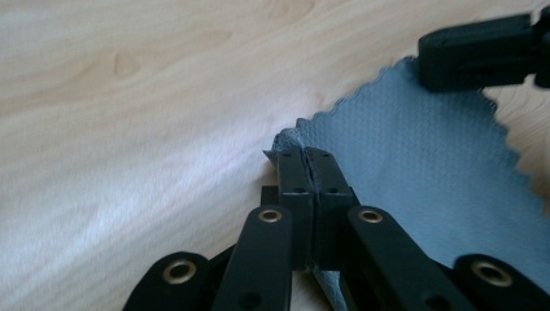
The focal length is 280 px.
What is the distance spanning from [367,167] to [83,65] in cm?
13.9

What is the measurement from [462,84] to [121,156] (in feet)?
0.462

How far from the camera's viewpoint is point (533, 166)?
0.169 meters

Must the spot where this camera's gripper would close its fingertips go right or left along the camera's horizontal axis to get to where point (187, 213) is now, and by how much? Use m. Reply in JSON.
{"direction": "left", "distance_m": 0.044}

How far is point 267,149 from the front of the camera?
131 millimetres

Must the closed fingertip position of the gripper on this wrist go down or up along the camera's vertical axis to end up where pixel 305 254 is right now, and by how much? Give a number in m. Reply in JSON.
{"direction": "down", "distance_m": 0.019}

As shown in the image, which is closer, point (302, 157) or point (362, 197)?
point (302, 157)

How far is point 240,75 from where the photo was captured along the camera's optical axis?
14.6 centimetres

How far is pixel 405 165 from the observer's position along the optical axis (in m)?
0.141

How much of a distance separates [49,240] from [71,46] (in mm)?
89

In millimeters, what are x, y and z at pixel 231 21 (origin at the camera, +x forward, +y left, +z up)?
(162, 25, 78)

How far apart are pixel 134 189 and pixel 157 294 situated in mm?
68

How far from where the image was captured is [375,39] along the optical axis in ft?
0.608

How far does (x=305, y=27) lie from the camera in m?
0.174

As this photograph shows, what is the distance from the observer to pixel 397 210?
0.420ft

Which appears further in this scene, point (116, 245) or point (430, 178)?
point (430, 178)

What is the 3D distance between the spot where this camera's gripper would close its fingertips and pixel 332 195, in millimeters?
39

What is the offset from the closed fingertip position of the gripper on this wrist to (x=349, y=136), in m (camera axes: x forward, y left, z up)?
(0.012, -0.024, 0.016)

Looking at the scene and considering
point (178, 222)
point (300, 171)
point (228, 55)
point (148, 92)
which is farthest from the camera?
point (228, 55)

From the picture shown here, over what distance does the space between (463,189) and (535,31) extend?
77 mm

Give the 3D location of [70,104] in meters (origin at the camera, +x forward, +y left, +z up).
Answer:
(0.119, 0.087, 0.022)

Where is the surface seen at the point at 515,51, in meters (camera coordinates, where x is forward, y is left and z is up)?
(0.093, -0.080, 0.035)

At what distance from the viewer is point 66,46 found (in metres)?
0.130

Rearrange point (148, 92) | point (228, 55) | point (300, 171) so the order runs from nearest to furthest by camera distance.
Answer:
point (300, 171) < point (148, 92) < point (228, 55)

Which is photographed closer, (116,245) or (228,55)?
(116,245)

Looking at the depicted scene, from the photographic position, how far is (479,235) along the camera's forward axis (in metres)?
0.127

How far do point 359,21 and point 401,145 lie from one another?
0.325 ft
